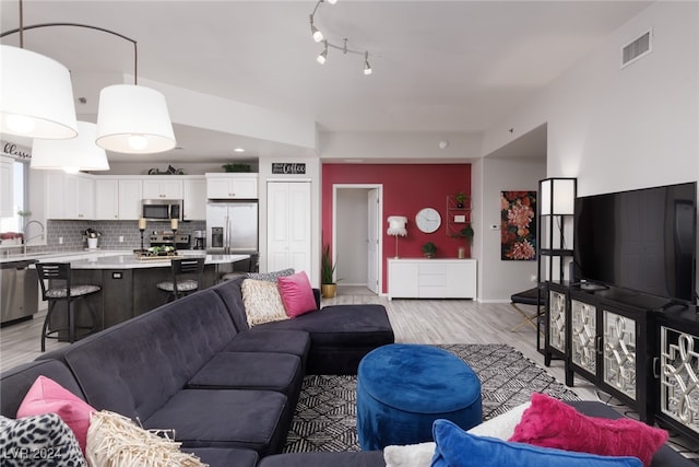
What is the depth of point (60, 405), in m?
0.87
